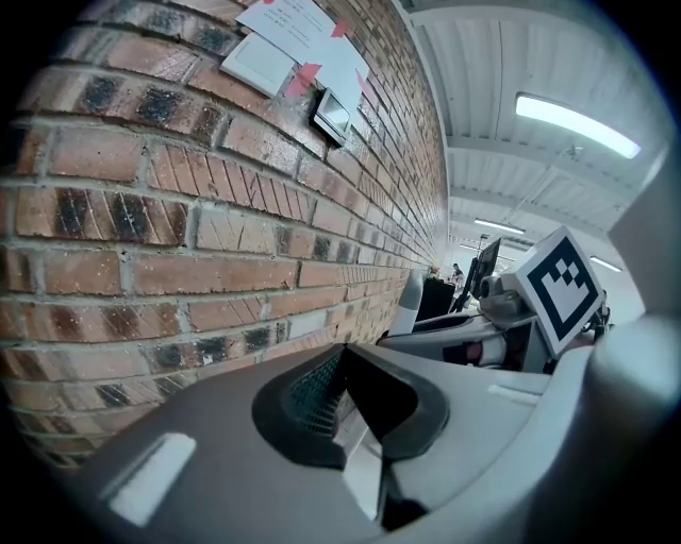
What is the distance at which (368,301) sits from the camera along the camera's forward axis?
61.2 centimetres

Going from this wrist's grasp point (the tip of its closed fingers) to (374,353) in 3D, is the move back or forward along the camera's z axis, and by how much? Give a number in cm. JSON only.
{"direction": "back", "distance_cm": 1.8}

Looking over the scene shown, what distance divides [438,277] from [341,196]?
8.251 ft

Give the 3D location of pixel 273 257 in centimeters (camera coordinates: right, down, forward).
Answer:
(-10.7, -2.0, 24.6)

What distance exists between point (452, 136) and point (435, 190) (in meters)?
1.46

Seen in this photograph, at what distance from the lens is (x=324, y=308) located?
0.39 metres

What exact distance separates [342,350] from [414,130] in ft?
3.00

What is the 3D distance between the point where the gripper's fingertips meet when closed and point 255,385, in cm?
6.9

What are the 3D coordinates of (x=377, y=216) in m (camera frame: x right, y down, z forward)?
(0.112, -0.169, 0.479)

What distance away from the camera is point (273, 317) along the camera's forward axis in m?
0.28

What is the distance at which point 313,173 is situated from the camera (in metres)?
0.26

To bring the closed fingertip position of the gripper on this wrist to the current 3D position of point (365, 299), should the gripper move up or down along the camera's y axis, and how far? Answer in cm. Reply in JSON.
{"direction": "down", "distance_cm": 5.3}

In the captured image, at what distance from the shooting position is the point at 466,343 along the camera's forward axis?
9.5 cm

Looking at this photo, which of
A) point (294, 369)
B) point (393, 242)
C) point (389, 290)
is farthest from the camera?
point (389, 290)

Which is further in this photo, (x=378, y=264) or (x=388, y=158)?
(x=378, y=264)

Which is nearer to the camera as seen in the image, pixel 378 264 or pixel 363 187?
pixel 363 187

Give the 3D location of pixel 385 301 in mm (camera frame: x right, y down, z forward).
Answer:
(227, 158, 793)

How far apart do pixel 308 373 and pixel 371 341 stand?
2.742ft

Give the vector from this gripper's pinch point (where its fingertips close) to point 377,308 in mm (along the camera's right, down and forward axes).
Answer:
(159, 124, 610)

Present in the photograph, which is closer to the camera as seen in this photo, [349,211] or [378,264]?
[349,211]

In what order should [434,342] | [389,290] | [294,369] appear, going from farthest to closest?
[389,290], [434,342], [294,369]

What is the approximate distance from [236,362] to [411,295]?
0.30 metres

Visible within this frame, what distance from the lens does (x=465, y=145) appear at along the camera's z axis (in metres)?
1.54

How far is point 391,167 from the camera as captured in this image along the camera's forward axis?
471mm

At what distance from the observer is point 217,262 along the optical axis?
7.03 inches

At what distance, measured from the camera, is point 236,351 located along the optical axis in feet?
0.74

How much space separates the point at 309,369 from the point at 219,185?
0.21m
